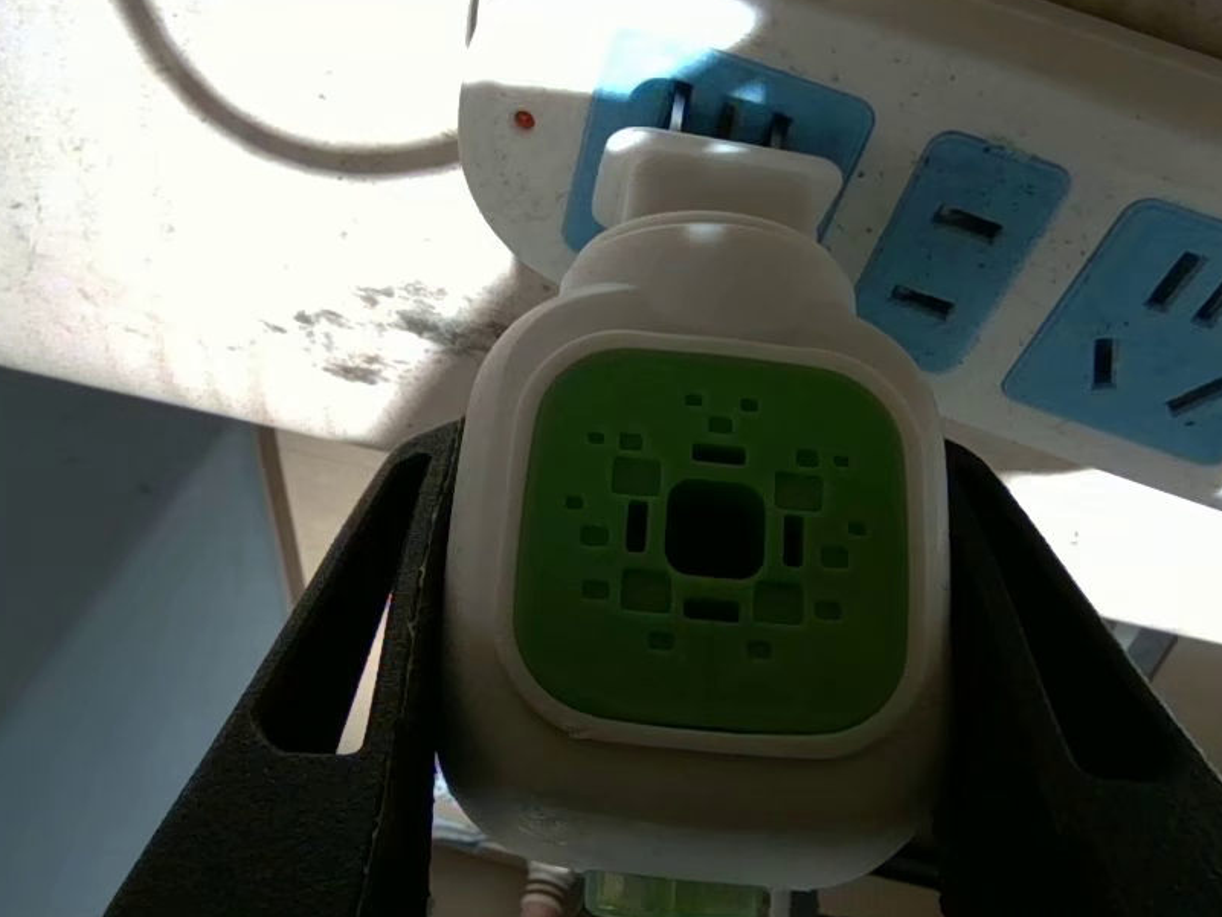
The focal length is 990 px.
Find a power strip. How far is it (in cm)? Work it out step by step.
Pixel: (1164, 254)
Edges: (952, 417), (1087, 17)
Apparent size = sqrt((1087 - 952)^2 + (417 - 17)^2) = 422 px
True size ≈ 6.1 cm
Depth = focal length * true size / apparent size = 990 * 6.1 / 422 = 14.3 cm
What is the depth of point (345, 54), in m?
0.16
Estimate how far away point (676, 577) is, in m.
0.10
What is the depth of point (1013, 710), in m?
0.09
